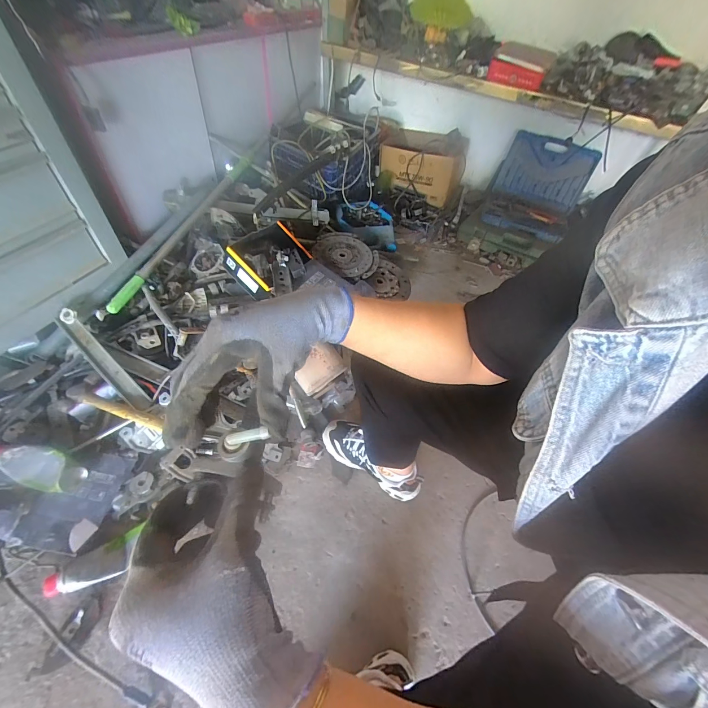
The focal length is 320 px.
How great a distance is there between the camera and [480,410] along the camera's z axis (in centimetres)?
40.5

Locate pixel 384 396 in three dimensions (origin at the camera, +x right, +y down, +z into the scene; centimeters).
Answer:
(4.2, 5.9, 45.4)

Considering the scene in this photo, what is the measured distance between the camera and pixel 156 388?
2.575 feet

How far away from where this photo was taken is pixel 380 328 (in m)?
0.322

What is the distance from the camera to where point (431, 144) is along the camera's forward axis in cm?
146.7

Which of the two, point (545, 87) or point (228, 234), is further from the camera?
point (545, 87)

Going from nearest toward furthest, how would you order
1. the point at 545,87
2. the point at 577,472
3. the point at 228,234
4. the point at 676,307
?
1. the point at 676,307
2. the point at 577,472
3. the point at 228,234
4. the point at 545,87

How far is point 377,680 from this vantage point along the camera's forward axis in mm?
517

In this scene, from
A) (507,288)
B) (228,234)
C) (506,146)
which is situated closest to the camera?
(507,288)

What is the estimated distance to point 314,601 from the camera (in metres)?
0.642

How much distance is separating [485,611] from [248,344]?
0.764 m

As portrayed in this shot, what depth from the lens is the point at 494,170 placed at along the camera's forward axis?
163.1 cm

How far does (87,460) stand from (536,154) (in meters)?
1.945

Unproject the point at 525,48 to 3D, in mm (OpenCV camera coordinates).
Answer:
(641, -1144, 1207)

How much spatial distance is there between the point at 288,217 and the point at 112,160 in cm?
51.5

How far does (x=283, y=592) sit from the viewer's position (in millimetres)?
652

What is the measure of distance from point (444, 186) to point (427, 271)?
52.7 centimetres

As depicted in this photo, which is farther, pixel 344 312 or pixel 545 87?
pixel 545 87

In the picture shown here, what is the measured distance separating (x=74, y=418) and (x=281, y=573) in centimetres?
59.3

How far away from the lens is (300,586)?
657 millimetres

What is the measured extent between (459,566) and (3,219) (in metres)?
1.209

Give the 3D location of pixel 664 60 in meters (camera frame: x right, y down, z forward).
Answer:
(1.063, -1.003, 1.104)

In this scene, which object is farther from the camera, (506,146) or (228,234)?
(506,146)
